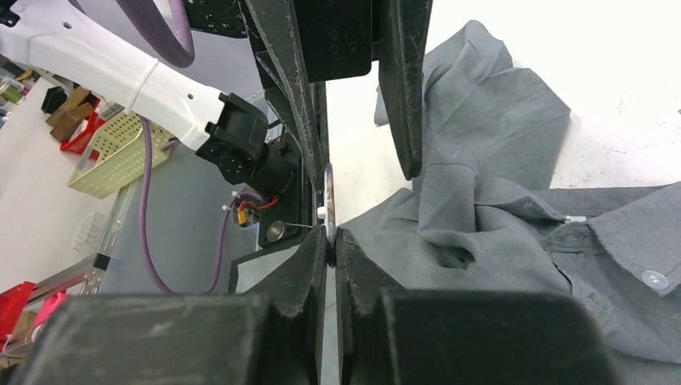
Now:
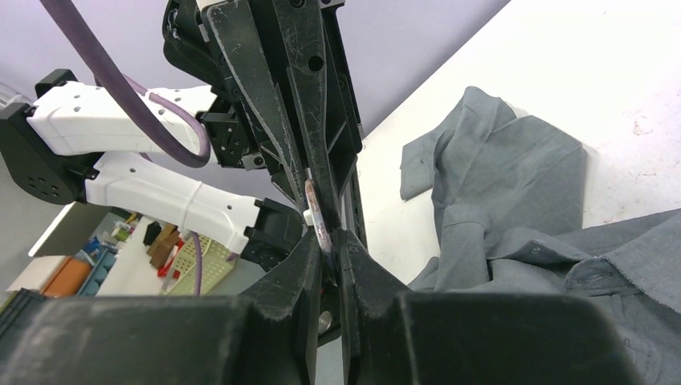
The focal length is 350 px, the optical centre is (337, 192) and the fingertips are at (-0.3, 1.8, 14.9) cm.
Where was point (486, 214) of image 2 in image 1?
[476, 160]
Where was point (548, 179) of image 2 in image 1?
[532, 136]
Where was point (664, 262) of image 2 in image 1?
[631, 234]
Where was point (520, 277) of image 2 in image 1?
[510, 227]
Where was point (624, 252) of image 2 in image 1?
[604, 220]
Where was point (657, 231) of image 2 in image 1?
[632, 207]
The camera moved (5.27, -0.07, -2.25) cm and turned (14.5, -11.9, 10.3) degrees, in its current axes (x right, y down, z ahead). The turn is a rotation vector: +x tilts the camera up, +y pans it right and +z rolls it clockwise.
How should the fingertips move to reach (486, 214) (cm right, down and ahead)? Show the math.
In image 1: (476, 160)
Lens distortion: small
Without the rotation = (476, 160) rotated by (-14.5, 11.9, -10.3) degrees = (568, 216)
Parallax in x = 568 - 486 = 82 px
Pixels from centre = 568 - 337 = 231 px
Depth = (focal length * move right - pixels from centre * move ahead) / parallax = (350 * 5.27 - 231 * (-2.25)) / 82 = (1844.5 - (-519.75)) / 82 = 2364.25 / 82 = 28.8 cm
Right of the camera = (x - centre x) * depth / focal length = (486 - 337) * 28.8 / 350 = 12.3 cm
Down from the camera = (y - centre y) * depth / focal length = (214 - 192) * 28.8 / 350 = 1.8 cm
Offset = (right, down, depth) - fingertips = (12.3, 1.8, 28.8) - (-0.3, 1.8, 14.9) = (12.6, 0.0, 13.9) cm
Between the fingers? no
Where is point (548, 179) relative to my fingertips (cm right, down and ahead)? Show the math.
In image 1: (532, 136)
Lens distortion: small
Without the rotation = (532, 136) rotated by (-14.5, 11.9, -10.3) degrees = (627, 178)
Parallax in x = 627 - 548 = 79 px
Pixels from centre = 627 - 337 = 290 px
Depth = (focal length * move right - pixels from centre * move ahead) / parallax = (350 * 5.27 - 290 * (-2.25)) / 79 = (1844.5 - (-652.5)) / 79 = 2497 / 79 = 31.6 cm
Right of the camera = (x - centre x) * depth / focal length = (548 - 337) * 31.6 / 350 = 19.1 cm
Down from the camera = (y - centre y) * depth / focal length = (179 - 192) * 31.6 / 350 = -1.2 cm
Offset = (right, down, depth) - fingertips = (19.1, -1.2, 31.6) - (-0.3, 1.8, 14.9) = (19.4, -3.0, 16.7) cm
Between the fingers? no
